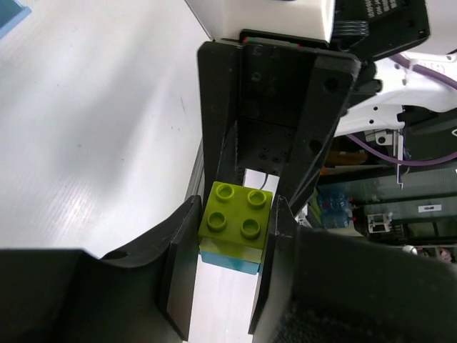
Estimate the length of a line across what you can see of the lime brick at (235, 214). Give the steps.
Real size ≈ 3.4 cm
Edge pixels: (227, 255), (241, 186)
Size in pixels = √((241 - 227)² + (255 - 186)²) = 70 px
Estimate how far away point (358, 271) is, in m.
0.032
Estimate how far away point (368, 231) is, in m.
4.619
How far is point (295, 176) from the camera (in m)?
0.159
